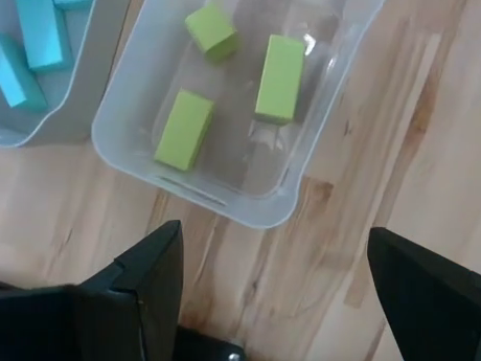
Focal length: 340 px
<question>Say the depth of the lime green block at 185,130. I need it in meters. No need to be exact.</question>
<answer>0.28 meters</answer>
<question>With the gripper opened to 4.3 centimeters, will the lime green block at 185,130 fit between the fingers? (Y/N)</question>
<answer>Y</answer>
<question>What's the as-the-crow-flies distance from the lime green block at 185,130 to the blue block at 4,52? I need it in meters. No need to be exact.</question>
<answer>0.15 meters</answer>
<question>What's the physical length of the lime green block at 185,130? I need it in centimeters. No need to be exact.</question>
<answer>6 centimeters</answer>
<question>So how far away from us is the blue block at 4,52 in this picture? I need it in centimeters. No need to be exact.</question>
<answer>26 centimeters</answer>
